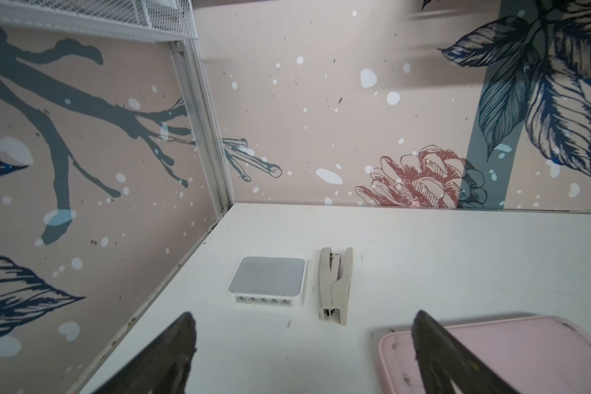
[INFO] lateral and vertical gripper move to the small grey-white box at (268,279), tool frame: left by 43 millimetres, down by 149 millimetres
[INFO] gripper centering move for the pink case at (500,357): right by 182 millimetres, down by 126 millimetres
